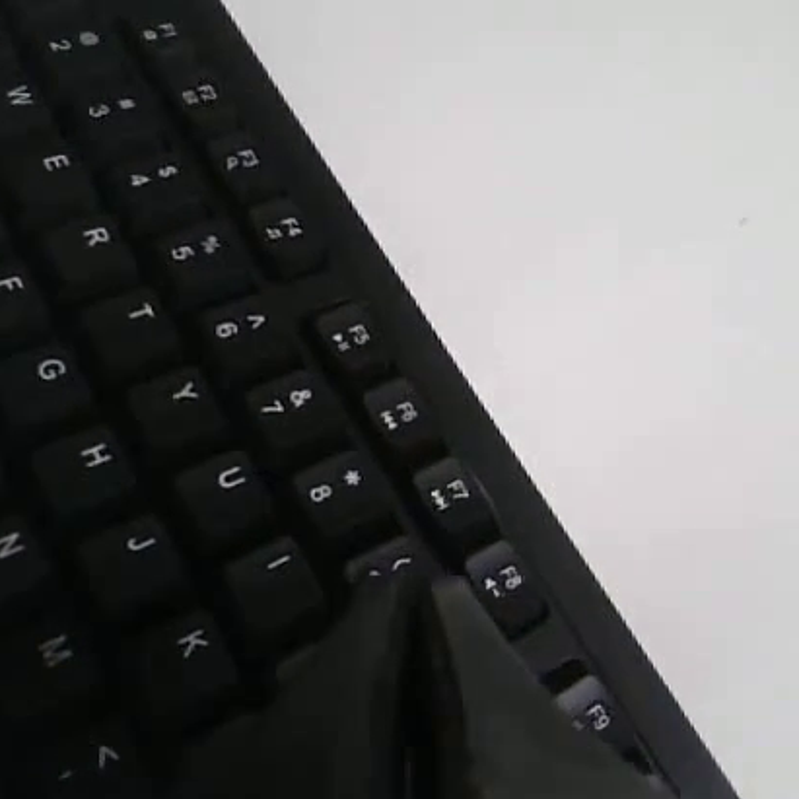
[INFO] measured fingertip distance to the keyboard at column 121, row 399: 8.7 cm
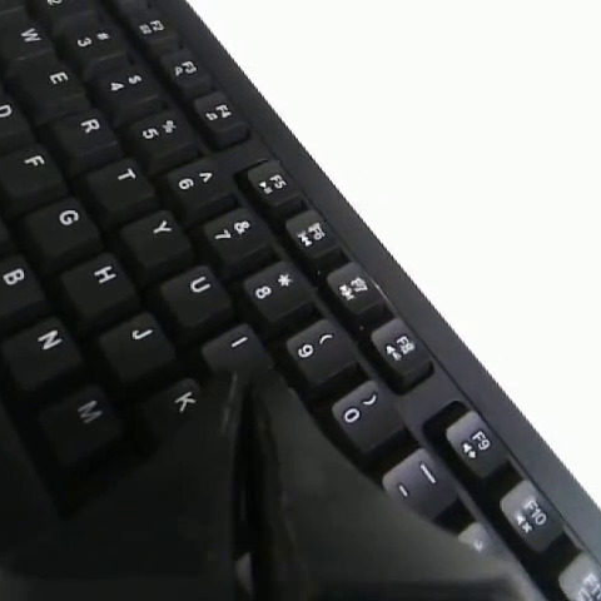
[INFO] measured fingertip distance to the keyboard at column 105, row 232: 7.1 cm
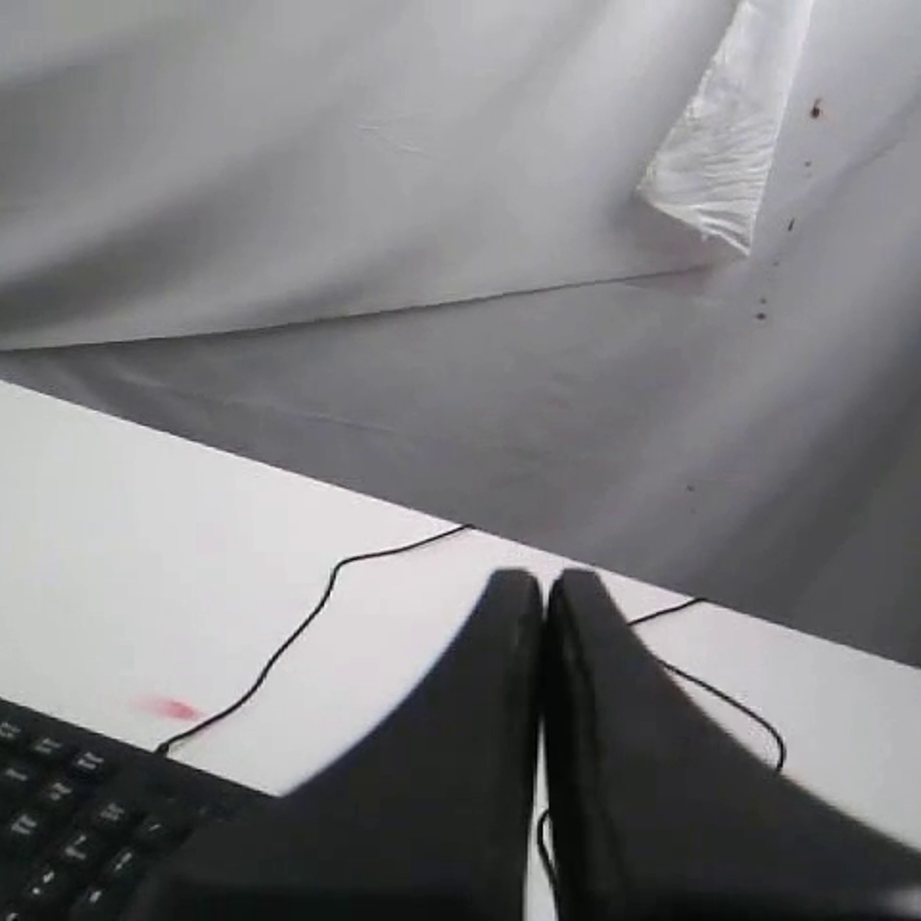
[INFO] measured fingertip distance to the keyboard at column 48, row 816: 32.6 cm
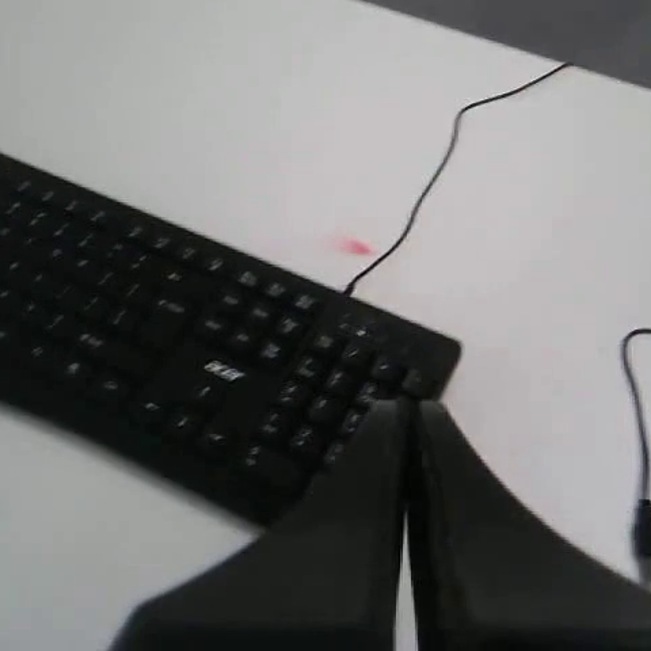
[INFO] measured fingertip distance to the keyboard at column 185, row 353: 28.0 cm
